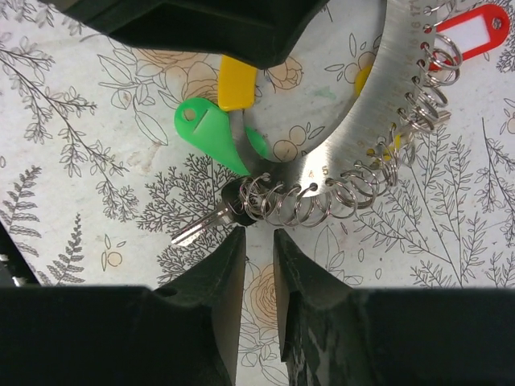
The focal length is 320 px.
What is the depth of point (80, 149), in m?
0.148
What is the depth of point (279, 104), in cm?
15.6
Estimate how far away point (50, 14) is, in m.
0.139
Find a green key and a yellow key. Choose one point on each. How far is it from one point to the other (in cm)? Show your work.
Green key: pixel (201, 122), depth ≈ 14.4 cm
Yellow key: pixel (236, 80), depth ≈ 14.4 cm
Offset across the image ≈ 2.5 cm
Depth offset = 14.4 − 14.4 = 0.0 cm
Straight-line distance = √(offset across the image² + depth offset²) = √(2.5² + 0.0²) = 2.5 cm
